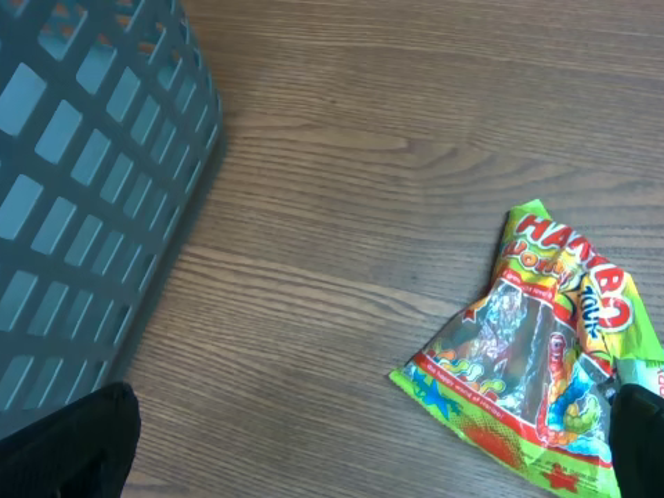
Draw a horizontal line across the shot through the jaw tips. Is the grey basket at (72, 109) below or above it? above
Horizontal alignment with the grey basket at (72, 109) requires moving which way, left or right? left
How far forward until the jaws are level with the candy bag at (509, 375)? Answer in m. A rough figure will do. 0.14
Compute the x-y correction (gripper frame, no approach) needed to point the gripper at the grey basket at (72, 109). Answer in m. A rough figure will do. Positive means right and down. [-0.13, -0.04]
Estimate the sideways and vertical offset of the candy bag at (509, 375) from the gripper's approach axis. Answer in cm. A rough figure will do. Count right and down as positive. [+8, +11]
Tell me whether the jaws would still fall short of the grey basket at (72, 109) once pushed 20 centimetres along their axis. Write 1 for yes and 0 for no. 0
